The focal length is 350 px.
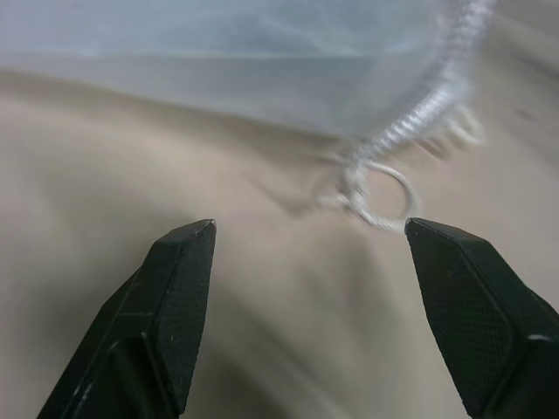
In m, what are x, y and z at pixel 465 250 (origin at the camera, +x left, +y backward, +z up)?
(-0.040, -0.073, -0.009)

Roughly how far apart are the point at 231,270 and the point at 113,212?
42 mm

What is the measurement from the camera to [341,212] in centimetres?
13.0

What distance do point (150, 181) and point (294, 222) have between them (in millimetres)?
52

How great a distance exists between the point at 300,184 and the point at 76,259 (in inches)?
3.11

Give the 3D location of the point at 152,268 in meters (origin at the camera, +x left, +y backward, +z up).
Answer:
(0.025, -0.068, -0.012)

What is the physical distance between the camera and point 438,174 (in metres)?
0.152

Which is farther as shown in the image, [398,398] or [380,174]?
[380,174]

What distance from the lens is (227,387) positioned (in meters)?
0.089

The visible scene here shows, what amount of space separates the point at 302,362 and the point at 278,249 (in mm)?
36

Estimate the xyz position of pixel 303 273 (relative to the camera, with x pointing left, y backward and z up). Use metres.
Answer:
(-0.008, -0.112, -0.021)

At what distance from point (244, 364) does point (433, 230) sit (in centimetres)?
6.1

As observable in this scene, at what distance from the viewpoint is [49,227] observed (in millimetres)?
101

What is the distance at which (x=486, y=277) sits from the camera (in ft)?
0.217

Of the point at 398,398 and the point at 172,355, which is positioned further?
the point at 398,398

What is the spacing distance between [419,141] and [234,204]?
95 millimetres

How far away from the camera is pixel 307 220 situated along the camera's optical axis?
125mm

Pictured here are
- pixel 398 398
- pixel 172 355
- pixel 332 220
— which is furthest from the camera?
pixel 332 220

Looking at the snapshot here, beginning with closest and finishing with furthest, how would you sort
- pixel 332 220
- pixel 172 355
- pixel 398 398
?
pixel 172 355, pixel 398 398, pixel 332 220

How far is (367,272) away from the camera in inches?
4.58

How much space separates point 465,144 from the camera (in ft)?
0.549

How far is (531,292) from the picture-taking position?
0.063 m

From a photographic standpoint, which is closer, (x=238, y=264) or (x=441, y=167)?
(x=238, y=264)
